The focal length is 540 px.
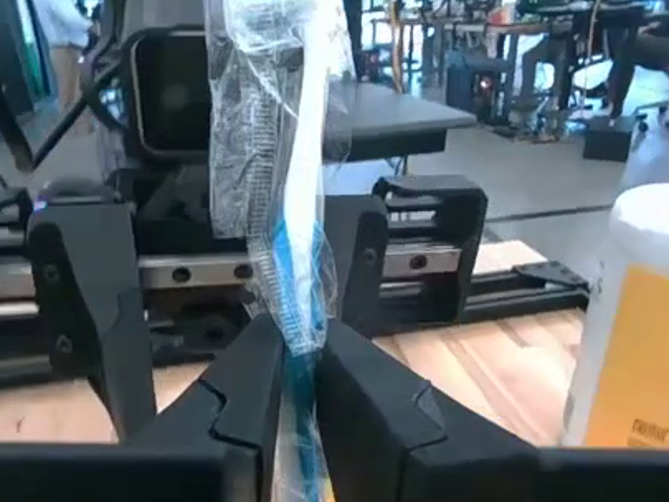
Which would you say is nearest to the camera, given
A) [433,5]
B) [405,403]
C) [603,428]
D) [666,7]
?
[405,403]

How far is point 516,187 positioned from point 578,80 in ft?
4.49

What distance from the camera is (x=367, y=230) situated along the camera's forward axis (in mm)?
171

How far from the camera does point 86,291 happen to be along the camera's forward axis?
141mm

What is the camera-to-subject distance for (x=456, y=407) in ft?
0.23

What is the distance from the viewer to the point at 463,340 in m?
0.61

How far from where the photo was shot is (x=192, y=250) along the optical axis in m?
0.18

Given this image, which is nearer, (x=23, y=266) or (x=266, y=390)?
(x=266, y=390)

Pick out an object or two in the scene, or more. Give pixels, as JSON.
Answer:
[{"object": "clear wrapper", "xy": [268, 141]}]

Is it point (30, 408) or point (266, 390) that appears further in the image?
point (30, 408)

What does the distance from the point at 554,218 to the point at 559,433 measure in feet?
9.66

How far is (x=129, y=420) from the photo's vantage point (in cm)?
12.3

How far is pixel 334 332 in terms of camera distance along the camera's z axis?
97mm

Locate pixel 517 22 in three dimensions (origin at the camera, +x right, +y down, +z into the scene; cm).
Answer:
(139.0, -176.5, 433.2)

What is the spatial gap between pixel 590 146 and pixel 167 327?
448.8 cm

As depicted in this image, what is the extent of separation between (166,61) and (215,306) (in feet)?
0.28

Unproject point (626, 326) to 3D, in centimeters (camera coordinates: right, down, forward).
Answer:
(18.6, 4.8, 37.5)

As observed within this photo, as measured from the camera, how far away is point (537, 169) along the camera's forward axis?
4.00 meters
